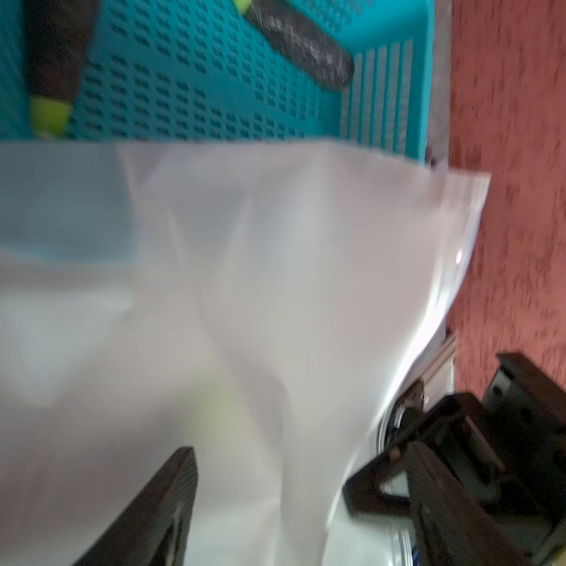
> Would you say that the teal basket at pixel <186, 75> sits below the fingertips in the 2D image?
no
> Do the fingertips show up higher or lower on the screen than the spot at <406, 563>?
higher
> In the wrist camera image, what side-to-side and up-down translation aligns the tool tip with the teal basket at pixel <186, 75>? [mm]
91 mm left, 110 mm up
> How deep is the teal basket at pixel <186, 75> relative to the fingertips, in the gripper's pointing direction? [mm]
232 mm
